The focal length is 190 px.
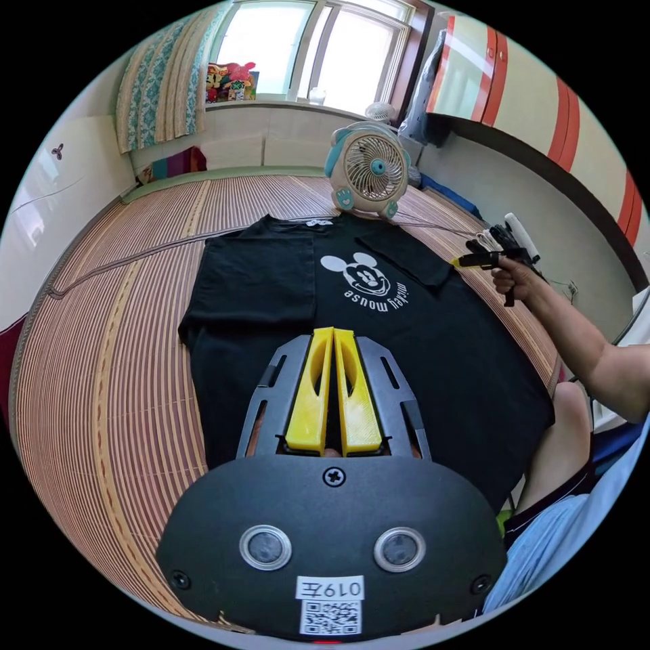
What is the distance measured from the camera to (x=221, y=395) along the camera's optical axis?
0.690 feet

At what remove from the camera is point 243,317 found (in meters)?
0.276

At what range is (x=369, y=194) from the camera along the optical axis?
2.076 ft

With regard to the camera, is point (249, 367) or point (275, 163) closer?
point (249, 367)

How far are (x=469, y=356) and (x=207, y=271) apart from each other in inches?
22.54

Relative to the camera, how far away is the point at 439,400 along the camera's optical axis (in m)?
0.271

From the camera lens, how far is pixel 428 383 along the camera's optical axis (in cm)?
28.4

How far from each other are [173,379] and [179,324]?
102mm

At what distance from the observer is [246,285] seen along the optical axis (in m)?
0.326

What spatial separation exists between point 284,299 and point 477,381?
405 mm

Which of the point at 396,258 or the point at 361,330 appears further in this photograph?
the point at 396,258

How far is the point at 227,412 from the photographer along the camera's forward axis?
0.664 feet

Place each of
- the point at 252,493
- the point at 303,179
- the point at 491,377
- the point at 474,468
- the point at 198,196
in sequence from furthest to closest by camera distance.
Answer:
1. the point at 303,179
2. the point at 198,196
3. the point at 491,377
4. the point at 474,468
5. the point at 252,493

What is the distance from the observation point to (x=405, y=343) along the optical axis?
32.0 cm

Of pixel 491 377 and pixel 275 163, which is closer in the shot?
pixel 491 377

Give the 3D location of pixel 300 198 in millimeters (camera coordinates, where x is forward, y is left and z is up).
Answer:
(675, 115, 542)

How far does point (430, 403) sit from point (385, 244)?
43.7 cm

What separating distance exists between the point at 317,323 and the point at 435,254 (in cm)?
48.8

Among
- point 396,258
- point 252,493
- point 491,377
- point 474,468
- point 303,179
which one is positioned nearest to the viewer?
point 252,493

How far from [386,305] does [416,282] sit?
0.477 ft

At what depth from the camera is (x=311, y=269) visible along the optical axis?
37.0cm

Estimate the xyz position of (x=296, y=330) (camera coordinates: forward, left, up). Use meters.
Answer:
(0.291, 0.049, 0.000)

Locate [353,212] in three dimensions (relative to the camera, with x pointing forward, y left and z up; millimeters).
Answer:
(677, -100, 468)
